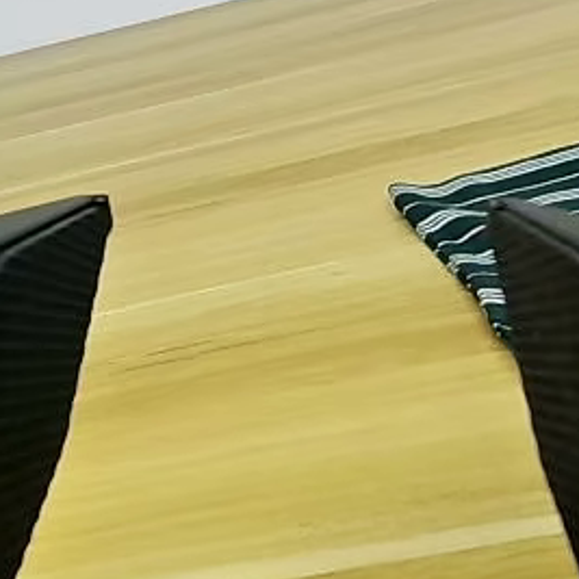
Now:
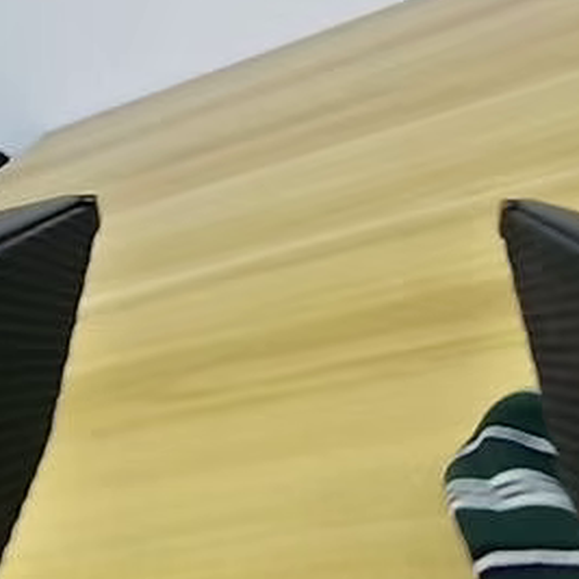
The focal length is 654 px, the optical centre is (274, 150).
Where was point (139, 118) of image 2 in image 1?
out of view
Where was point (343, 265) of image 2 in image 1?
[148, 167]
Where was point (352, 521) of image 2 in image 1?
[137, 274]
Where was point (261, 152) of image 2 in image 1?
[96, 102]
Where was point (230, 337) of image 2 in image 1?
hidden
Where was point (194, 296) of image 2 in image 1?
[43, 188]
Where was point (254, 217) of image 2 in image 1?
[89, 143]
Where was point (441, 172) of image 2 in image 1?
[218, 116]
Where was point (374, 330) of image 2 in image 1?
[162, 198]
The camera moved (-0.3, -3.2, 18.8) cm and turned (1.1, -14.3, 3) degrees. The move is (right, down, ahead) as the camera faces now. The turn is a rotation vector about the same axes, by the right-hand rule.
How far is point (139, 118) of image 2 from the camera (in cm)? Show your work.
In image 1: out of view, so can't triangulate
Depth by eye ~ 72.8 cm
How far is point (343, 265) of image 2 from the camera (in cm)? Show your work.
In image 1: (148, 167)
Lens distortion: small
Corrected for the turn = (148, 167) rotated by (-1.1, 14.3, -3) degrees = (314, 181)
Parallax in y = 181 - 265 = -84 px
Pixels from centre = 181 - 150 = 31 px
Depth = (focal length * move down - pixels from centre * move ahead) / parallax = (654 * (-3.2) - 31 * 18.8) / (-84) = (-2092.8 - 582.8) / (-84) = -2675.6 / (-84) = 31.9 cm
